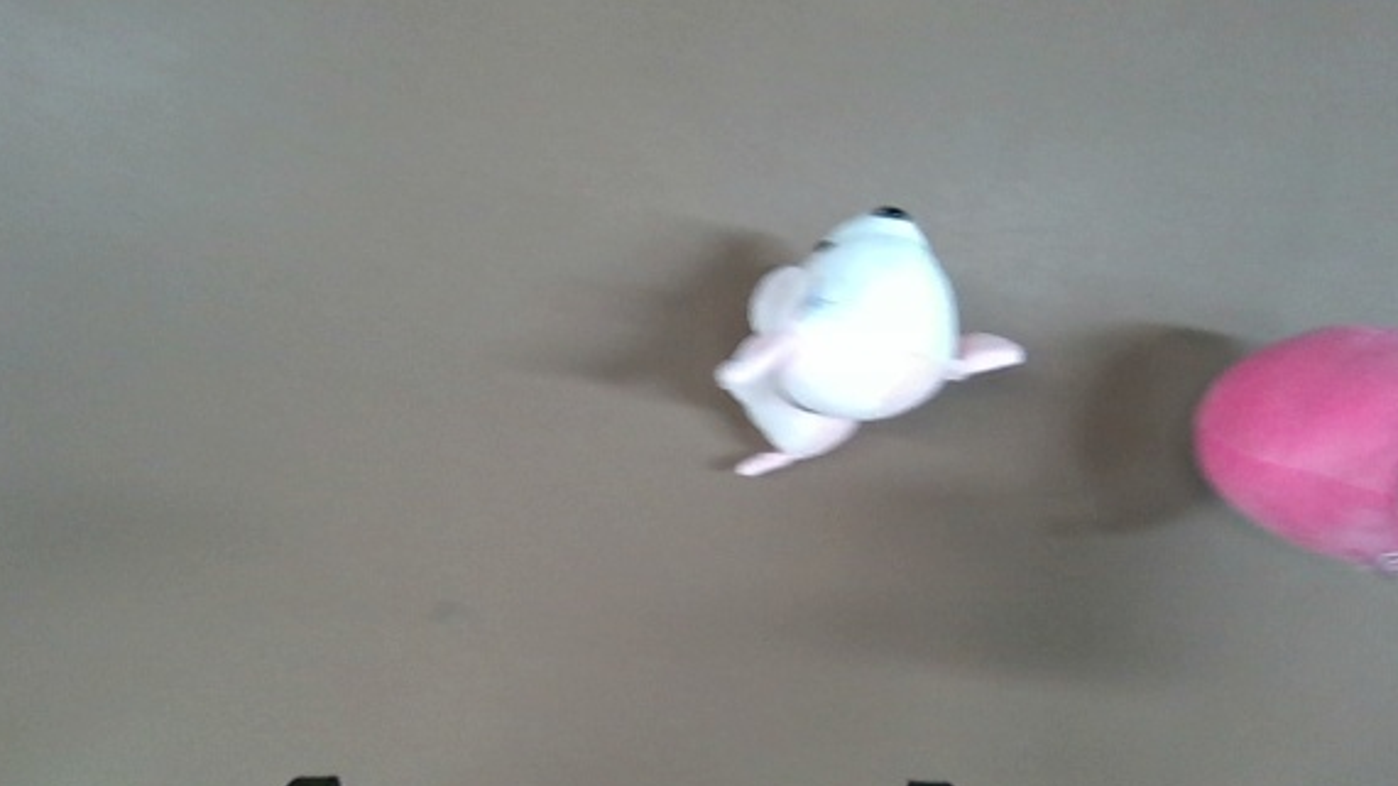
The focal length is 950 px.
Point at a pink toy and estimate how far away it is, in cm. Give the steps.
Location: (1325, 432)
Edge pixels: (1326, 329), (1326, 554)
Size in pixels = 554 − 329 = 225 px
Real size ≈ 14.8 cm
Depth = focal length × real size ÷ size in pixels = 950 × 14.8 ÷ 225 = 62.5 cm
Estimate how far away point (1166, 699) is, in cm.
75.8
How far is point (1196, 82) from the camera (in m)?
0.65
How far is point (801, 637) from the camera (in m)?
0.69
